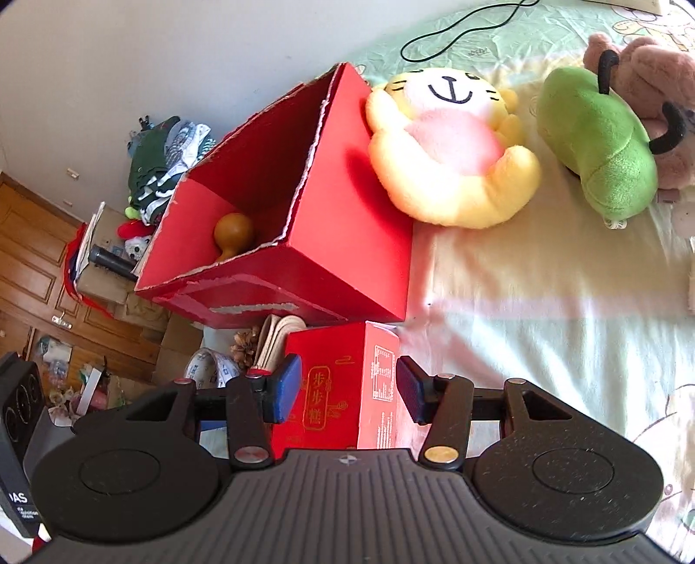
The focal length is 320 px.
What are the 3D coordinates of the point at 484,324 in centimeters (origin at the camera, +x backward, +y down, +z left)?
(-20.6, 2.9, -9.2)

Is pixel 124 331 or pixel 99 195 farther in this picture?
pixel 124 331

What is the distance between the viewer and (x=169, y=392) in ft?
0.243

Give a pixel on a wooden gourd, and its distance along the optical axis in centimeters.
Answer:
[233,234], 40.1 centimeters

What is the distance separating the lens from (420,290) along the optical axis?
24.8cm

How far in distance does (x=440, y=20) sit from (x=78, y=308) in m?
2.707

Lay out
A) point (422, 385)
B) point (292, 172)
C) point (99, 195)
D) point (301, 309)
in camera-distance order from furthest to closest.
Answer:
point (99, 195), point (292, 172), point (301, 309), point (422, 385)

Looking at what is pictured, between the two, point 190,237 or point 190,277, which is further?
point 190,237

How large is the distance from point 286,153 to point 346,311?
213 millimetres

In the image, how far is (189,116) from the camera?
812 millimetres

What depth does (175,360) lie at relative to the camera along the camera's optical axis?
2098mm

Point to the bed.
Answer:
(543, 304)

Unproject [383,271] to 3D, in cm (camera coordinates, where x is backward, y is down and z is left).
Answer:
(-22.9, -0.7, -2.4)

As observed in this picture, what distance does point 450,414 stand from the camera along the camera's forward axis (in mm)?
70

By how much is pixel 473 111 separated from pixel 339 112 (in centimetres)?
10.4

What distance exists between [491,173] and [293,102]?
0.199 metres

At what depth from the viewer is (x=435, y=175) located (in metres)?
0.194

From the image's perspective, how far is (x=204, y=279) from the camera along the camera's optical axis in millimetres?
225

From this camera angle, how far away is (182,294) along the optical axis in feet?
0.891
